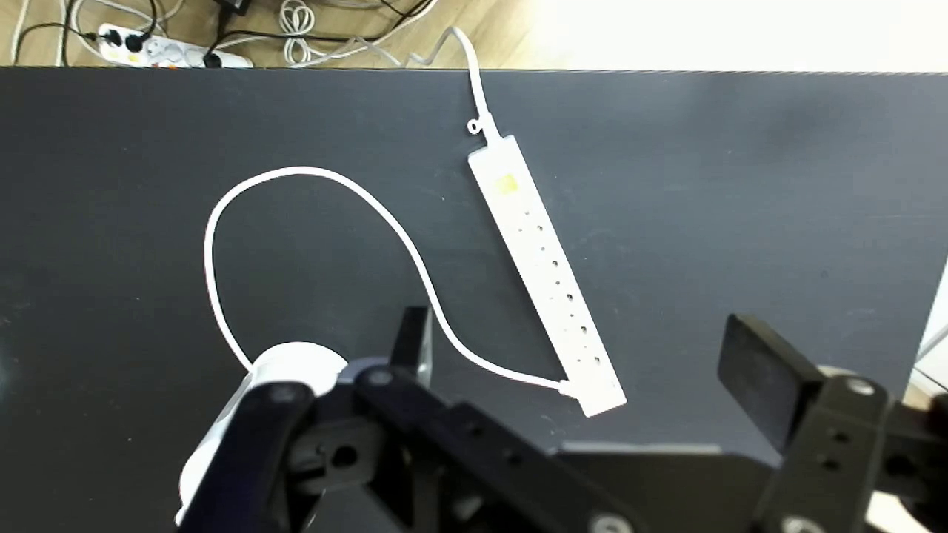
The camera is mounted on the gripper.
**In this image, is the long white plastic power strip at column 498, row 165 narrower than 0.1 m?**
yes

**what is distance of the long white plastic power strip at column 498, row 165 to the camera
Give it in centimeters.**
53.1

